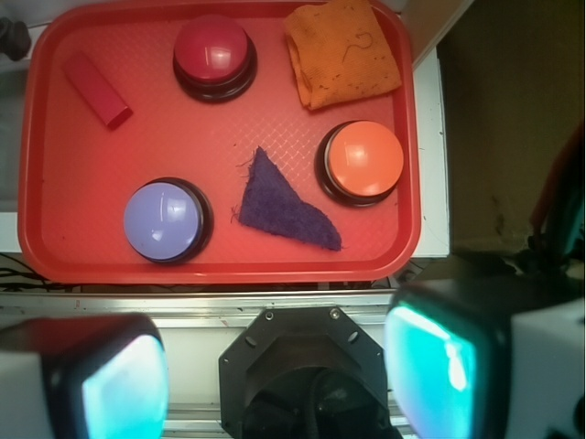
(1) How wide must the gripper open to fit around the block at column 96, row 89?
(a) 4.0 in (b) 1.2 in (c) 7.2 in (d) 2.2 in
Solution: b
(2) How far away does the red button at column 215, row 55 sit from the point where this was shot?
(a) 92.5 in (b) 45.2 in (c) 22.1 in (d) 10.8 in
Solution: d
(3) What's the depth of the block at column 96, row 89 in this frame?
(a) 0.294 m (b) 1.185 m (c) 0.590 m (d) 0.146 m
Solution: a
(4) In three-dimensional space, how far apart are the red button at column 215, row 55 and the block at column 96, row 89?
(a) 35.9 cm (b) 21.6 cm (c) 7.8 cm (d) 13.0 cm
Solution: d
